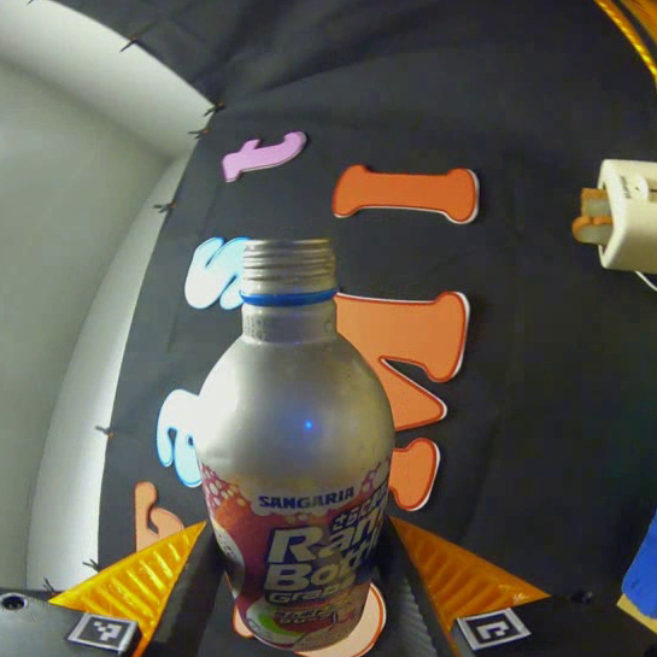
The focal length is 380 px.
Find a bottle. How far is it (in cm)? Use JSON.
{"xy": [293, 449], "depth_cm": 8.8}
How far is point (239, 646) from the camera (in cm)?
55.8
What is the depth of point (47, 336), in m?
1.262
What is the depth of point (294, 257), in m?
0.089
